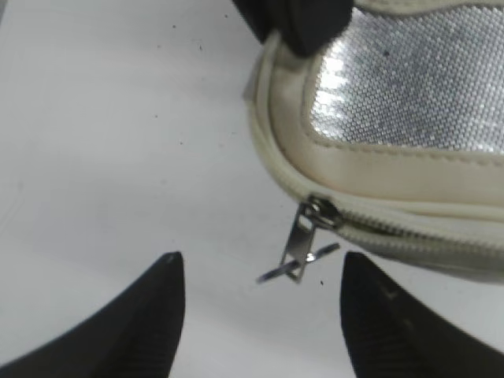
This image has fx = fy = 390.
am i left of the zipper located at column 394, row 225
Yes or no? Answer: yes
